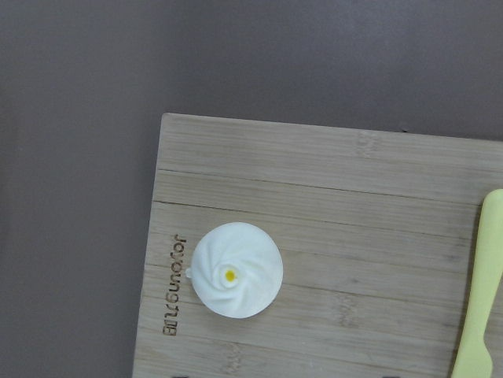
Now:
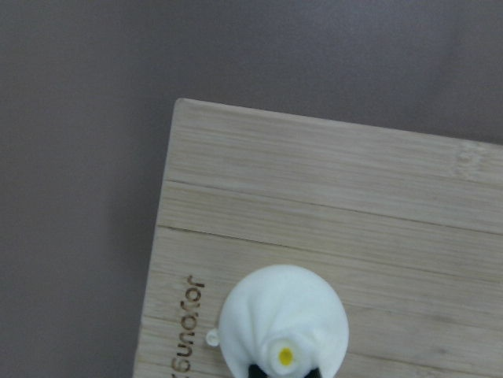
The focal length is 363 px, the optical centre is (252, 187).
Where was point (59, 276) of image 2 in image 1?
[88, 241]
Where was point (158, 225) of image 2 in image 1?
[153, 200]
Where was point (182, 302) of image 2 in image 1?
[171, 253]
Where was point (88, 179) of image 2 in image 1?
[106, 172]
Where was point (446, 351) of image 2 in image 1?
[357, 281]
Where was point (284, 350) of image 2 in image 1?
[229, 272]
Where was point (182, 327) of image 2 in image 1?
[172, 271]
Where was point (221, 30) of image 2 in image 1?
[193, 64]
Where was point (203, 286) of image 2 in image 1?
[185, 241]
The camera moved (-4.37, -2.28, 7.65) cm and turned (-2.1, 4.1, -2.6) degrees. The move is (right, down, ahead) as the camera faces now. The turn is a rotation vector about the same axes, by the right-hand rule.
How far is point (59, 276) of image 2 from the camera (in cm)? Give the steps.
Match in image 1: (88, 241)
Lens distortion: small
With the camera's turn undone = (88, 241) rotated by (2.1, -4.1, 2.6) degrees = (54, 221)
Shift in y = 221 - 276 = -55 px
Pixels from centre = 221 - 187 = 34 px
Depth = (focal length · move down - pixels from centre · move ahead) / shift = (363 · (-2.28) - 34 · 7.65) / (-55) = (-827.64 - 260.1) / (-55) = -1087.74 / (-55) = 19.8 cm
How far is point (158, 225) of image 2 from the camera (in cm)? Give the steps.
Match in image 1: (153, 200)
Lens distortion: small
With the camera's turn undone = (153, 200) rotated by (2.1, -4.1, 2.6) degrees = (124, 182)
Shift in y = 182 - 225 = -43 px
Pixels from centre = 182 - 187 = -5 px
Depth = (focal length · move down - pixels from centre · move ahead) / shift = (363 · (-2.28) - (-5) · 7.65) / (-43) = (-827.64 - (-38.25)) / (-43) = -789.39 / (-43) = 18.4 cm
